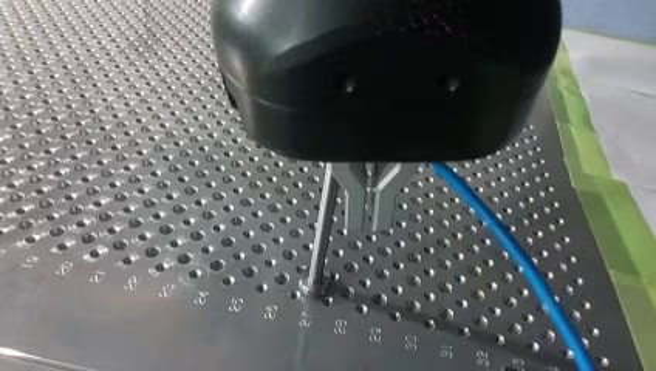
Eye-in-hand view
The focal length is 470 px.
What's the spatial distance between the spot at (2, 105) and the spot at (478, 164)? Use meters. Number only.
0.393
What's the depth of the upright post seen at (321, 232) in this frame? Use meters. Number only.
0.249
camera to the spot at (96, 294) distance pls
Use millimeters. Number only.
257
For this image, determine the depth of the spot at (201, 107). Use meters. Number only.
0.416
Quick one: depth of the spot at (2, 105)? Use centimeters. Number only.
37.6
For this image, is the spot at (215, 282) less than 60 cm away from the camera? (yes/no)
Yes
